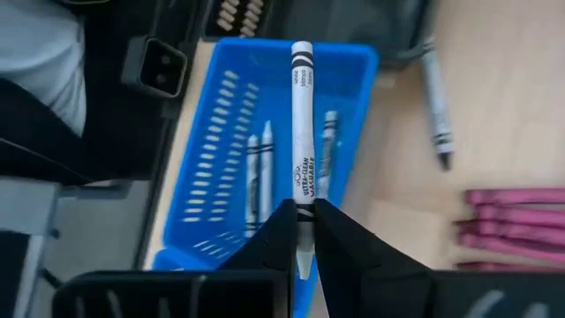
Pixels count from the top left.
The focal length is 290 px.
Looking through the wrist camera, on which side of the gripper would you not find the pink crayon seen at (552, 194): left or right?
A: right
B: left
Answer: B
If the centre marker had to be moved to sit on the pink crayon seen at (552, 194), should the marker go left or right?
A: right
B: left
Answer: A
